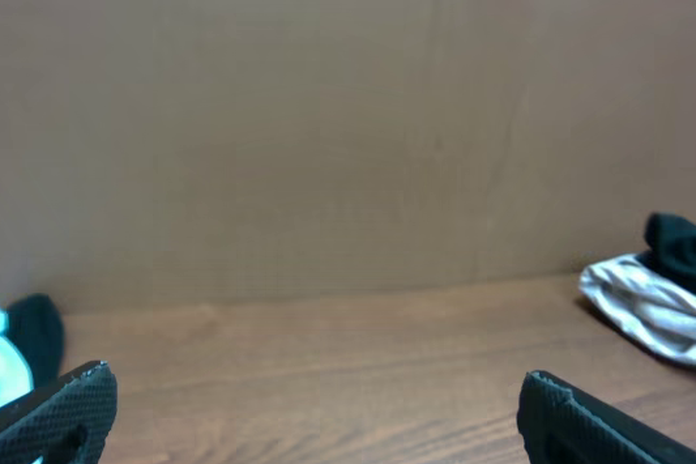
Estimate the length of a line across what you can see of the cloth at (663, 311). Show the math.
True size: about 8.4 cm
Edge pixels: (645, 347), (677, 285)
Size in the image = sqrt((677 - 645)^2 + (347 - 285)^2) = 70 px
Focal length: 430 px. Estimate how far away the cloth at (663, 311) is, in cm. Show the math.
Depth = focal length * true size / size in the image = 430 * 8.4 / 70 = 51.6 cm
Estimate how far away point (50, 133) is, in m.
0.473
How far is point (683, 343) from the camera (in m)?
0.497
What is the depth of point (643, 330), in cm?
53.4
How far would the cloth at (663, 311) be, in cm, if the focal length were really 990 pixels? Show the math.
Depth = focal length * true size / size in the image = 990 * 8.4 / 70 = 118.8 cm
